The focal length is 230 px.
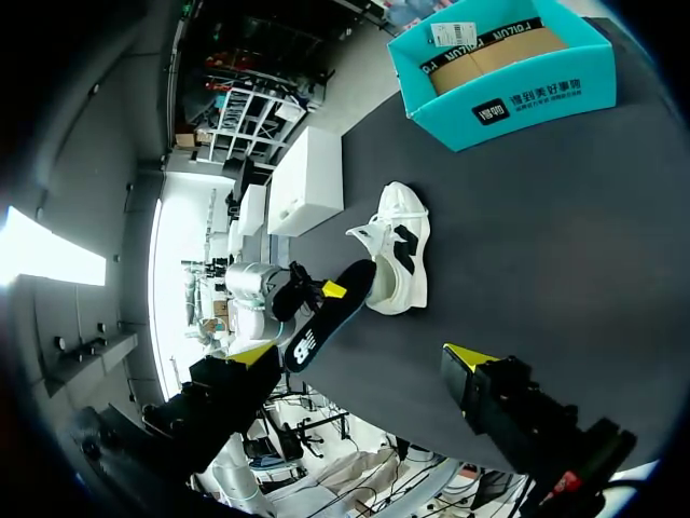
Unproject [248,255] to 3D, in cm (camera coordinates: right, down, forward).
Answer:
(-105.4, -9.8, 193.2)

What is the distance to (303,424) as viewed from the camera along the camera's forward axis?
2.67 m

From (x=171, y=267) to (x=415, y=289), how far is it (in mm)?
4895

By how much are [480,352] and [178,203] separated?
17.470ft

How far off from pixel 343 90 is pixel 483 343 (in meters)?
3.13

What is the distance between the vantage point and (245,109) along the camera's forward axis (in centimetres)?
252.6

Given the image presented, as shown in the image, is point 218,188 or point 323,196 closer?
point 323,196

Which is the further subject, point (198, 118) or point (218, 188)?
point (218, 188)

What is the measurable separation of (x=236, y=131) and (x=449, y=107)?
13.608 ft

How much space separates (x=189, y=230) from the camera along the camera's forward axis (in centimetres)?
362.7

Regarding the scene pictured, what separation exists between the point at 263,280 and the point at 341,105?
2724mm

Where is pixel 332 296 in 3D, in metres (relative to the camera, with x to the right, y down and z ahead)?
(-0.053, 0.056, 0.411)

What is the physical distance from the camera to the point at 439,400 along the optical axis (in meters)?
0.41

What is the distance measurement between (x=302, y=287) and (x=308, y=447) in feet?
10.55

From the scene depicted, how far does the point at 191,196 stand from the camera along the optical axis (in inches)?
143.56

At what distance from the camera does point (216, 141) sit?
3657 millimetres

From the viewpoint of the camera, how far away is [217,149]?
3.88m

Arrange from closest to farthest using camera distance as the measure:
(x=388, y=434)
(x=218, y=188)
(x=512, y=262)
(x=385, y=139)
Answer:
1. (x=512, y=262)
2. (x=385, y=139)
3. (x=388, y=434)
4. (x=218, y=188)

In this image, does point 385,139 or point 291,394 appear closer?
point 385,139

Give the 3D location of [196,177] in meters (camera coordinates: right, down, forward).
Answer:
(-3.596, -1.926, 3.710)

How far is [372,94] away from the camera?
184.8 centimetres

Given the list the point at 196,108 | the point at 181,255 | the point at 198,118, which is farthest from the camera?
the point at 181,255

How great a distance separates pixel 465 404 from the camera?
0.07 meters
